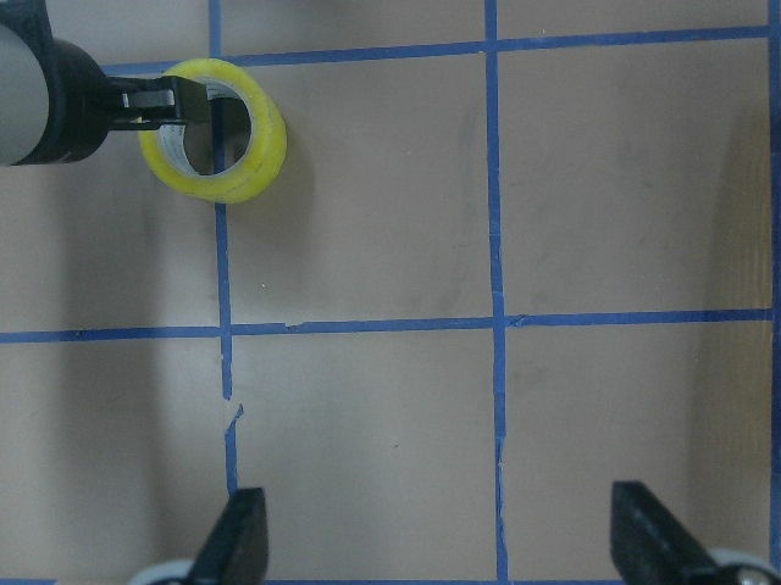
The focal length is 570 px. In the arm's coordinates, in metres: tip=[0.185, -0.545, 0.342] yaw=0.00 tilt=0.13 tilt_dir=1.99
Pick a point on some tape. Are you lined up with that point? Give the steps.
Tape: at (242, 182)
Going straight down, the gripper lands at: (431, 366)
Offset right in the image ≈ -0.148 m
Offset up in the image ≈ 0.155 m
Image right, in the arm's axes = (cos(yaw), sin(yaw)) = (cos(0.00), sin(0.00)) = (1.000, 0.000)
Image up, in the arm's axes = (-sin(yaw), cos(yaw)) = (0.000, 1.000)
Move = offset right × image right + offset up × image up = -0.148 × (1.000, 0.000) + 0.155 × (0.000, 1.000) = (-0.148, 0.155) m
Target = tip + move = (0.185, -0.545) + (-0.148, 0.155) = (0.037, -0.390) m
Length of the move = √((-0.148)² + 0.155²) = 0.214 m
Lined up (within 0.02 m)? 0.214 ≥ 0.02, so no
